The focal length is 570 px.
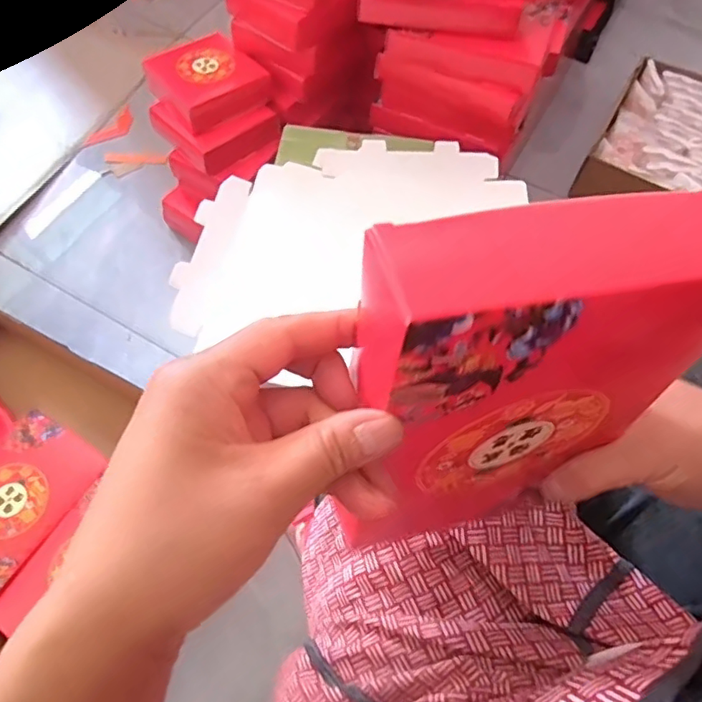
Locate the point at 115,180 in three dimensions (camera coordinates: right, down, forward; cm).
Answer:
(-43.3, -31.3, 105.1)

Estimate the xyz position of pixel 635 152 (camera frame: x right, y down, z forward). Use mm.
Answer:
(508, -353, 1018)

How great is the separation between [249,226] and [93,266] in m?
0.385

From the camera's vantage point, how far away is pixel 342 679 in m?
0.345

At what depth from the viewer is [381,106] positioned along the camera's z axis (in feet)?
2.785

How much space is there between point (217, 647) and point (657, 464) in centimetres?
58.5

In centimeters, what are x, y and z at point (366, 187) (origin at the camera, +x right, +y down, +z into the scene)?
(2.1, -22.0, 76.8)

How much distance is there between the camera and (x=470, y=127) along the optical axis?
0.814 m

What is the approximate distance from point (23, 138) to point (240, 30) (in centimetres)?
56.0

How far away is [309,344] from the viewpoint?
0.667 ft

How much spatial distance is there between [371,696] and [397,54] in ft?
2.413

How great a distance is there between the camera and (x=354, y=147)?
788 millimetres

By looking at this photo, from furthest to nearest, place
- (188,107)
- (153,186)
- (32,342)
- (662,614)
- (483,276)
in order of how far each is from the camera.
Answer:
1. (153,186)
2. (32,342)
3. (188,107)
4. (662,614)
5. (483,276)

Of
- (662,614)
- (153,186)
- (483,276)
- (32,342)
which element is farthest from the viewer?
(153,186)

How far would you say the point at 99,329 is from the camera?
2.924 feet

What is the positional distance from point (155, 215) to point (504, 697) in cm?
93.0

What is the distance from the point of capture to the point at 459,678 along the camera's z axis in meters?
0.319

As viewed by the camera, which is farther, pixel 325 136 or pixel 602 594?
pixel 325 136

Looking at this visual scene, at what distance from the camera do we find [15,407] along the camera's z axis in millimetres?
820

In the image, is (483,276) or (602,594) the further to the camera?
(602,594)

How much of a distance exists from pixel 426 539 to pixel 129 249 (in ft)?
2.663

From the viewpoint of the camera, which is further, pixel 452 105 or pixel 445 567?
pixel 452 105

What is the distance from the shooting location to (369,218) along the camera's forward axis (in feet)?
2.464
